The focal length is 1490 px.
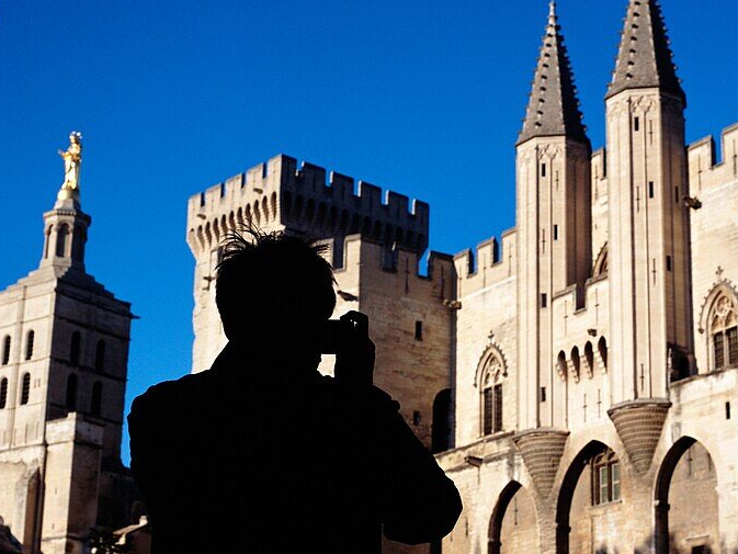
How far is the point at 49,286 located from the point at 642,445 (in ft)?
154

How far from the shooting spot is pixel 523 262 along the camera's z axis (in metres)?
39.0

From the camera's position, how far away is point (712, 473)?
103 feet

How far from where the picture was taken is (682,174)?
118 ft

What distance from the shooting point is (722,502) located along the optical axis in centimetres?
3036

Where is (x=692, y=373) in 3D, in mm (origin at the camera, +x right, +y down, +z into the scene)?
(7390, 2202, 33836)

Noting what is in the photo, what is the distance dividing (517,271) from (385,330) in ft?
17.8

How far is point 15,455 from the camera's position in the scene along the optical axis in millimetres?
67655

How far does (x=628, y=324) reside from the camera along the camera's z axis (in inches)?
1337

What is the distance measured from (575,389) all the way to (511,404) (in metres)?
4.24

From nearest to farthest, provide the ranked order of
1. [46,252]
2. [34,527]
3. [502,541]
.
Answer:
[502,541]
[34,527]
[46,252]

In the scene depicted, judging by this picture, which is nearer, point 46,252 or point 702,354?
point 702,354

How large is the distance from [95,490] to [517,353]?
31689 mm

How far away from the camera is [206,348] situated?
48.6 m

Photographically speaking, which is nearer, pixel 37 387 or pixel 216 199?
pixel 216 199

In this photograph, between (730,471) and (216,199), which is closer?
(730,471)

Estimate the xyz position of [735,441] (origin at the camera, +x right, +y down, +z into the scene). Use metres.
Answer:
(7.54, 3.38, 30.42)

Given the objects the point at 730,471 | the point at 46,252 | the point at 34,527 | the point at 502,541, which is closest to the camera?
the point at 730,471

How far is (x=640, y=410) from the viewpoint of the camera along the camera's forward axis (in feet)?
107

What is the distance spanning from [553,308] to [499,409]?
178 inches

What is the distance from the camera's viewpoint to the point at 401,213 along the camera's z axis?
54.4m

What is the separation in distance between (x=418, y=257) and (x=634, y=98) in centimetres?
1181

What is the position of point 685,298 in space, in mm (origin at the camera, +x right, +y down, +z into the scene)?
(7426, 512, 34757)
